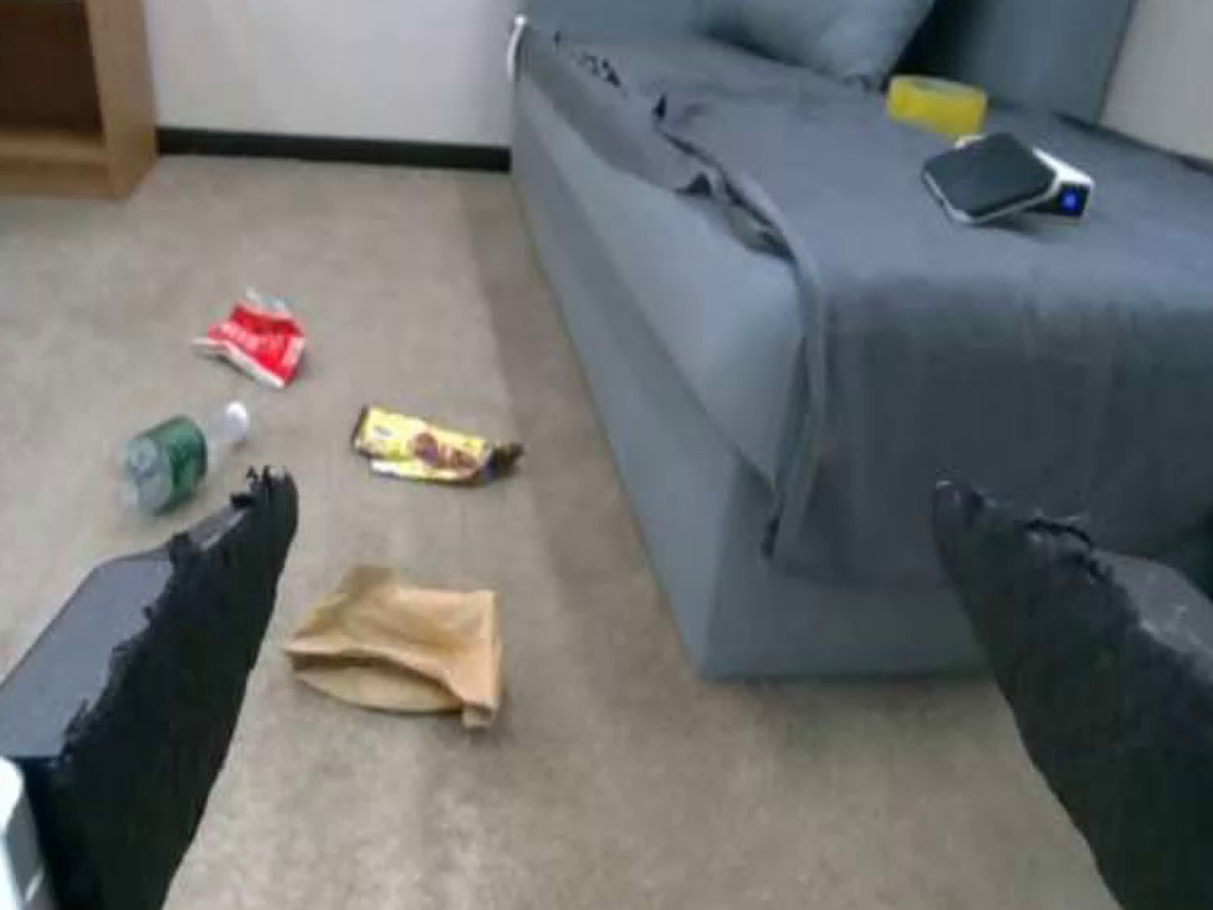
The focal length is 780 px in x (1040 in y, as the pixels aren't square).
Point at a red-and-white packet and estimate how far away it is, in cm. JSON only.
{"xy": [254, 338], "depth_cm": 109.8}
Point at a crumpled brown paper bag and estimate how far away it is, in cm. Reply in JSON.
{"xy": [398, 645], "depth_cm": 64.8}
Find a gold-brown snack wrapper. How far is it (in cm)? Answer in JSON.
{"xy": [430, 448], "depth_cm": 93.1}
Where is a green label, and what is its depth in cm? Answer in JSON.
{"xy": [174, 458], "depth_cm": 79.3}
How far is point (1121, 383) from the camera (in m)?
0.58
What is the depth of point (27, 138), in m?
1.51
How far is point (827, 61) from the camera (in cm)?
122.3
